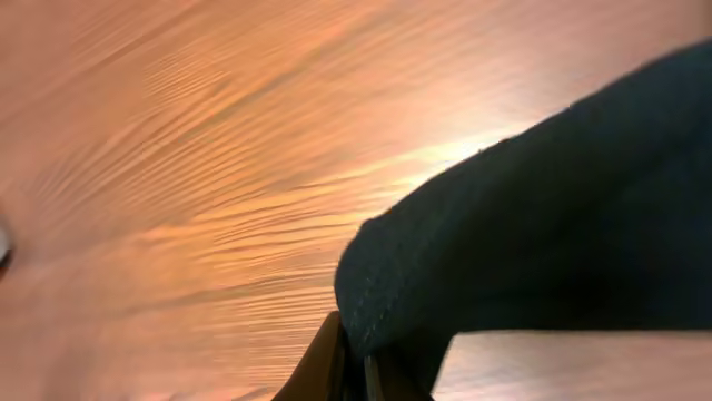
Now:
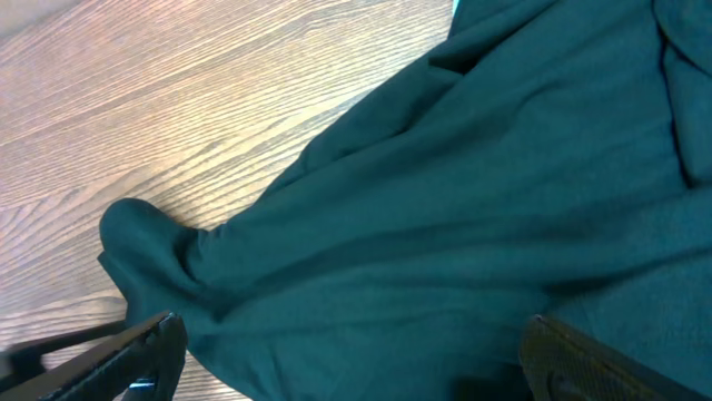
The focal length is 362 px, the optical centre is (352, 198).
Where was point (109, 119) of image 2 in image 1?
[123, 67]
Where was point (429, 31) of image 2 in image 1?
out of view
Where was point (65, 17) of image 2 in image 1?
out of view
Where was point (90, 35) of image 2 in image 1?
out of view
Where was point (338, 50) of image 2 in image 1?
out of view
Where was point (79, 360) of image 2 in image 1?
on the gripper
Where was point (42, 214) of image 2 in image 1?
[75, 164]
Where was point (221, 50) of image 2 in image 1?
out of view
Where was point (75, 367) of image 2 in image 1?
on the gripper
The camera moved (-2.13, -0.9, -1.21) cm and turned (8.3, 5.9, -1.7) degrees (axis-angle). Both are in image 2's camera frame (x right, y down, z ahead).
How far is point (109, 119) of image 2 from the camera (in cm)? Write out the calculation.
In image 1: (123, 67)
Lens distortion: small
Corrected for the turn = (123, 67) rotated by (-8.3, -5.9, 1.7) degrees = (82, 109)
Shift in x = 82 - 109 = -27 px
Pixels from centre = 82 - 352 = -270 px
Depth = (focal length × move right - pixels from centre × move ahead) / shift = (362 × (-2.13) - (-270) × (-1.21)) / (-27) = (-771.06 - 326.7) / (-27) = -1097.76 / (-27) = 40.7 cm
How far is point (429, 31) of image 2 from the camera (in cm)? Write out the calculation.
In image 1: out of view, so can't triangulate
Depth ≈ 31.7 cm
